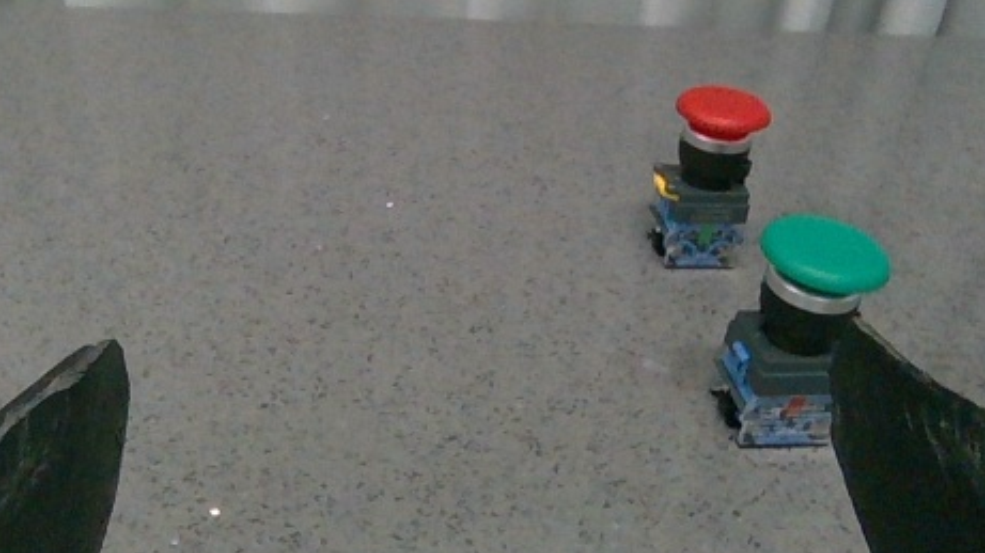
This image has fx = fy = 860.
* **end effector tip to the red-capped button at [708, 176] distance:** 0.29 m
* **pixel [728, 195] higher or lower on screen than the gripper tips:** higher
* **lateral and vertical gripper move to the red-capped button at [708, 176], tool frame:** right by 0.13 m, down by 0.11 m
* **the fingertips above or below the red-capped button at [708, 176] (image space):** below
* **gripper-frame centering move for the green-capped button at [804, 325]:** right by 0.12 m, down by 0.10 m
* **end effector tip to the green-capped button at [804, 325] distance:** 0.21 m
